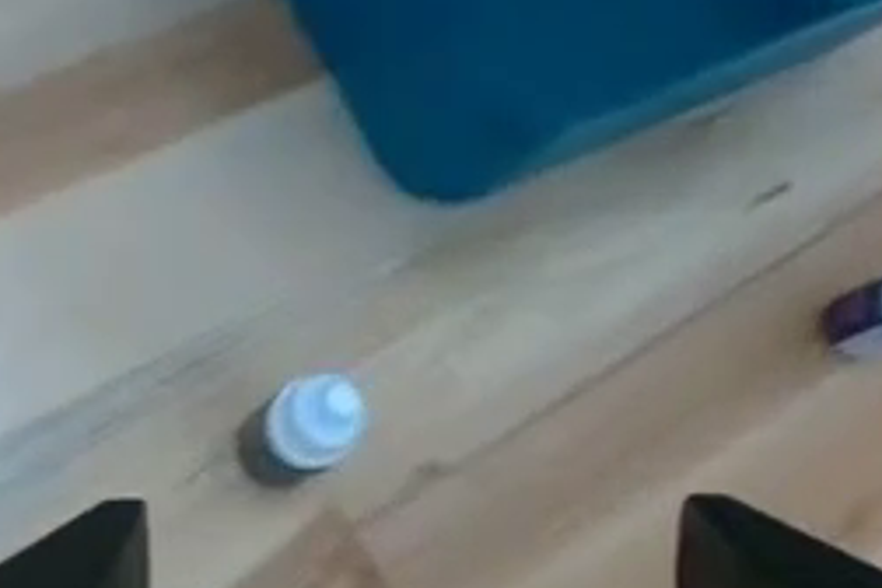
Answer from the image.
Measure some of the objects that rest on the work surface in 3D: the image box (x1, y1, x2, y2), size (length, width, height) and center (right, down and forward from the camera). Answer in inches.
small white-capped bottle: [238, 374, 368, 486]; [0.7, 0.6, 1.7]; [-1.2, 1.1, 9.1] in

